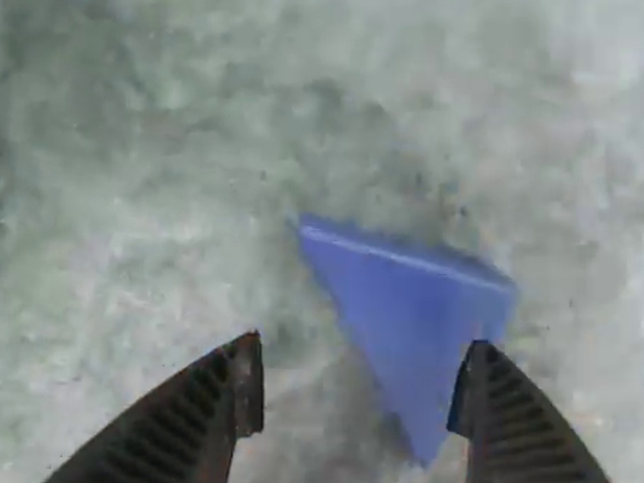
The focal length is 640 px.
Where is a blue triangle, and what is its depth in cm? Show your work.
Location: (407, 317)
Endpoints: (356, 343), (496, 267)
Size in the image = √((496 - 356)² + (343 - 267)²) = 159 px
Real size ≈ 3.3 cm
Distance = focal length × real size / size in the image = 640 × 3.3 / 159 = 13.3 cm
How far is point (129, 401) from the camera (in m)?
0.14
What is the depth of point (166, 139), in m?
0.12
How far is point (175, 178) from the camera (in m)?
0.12
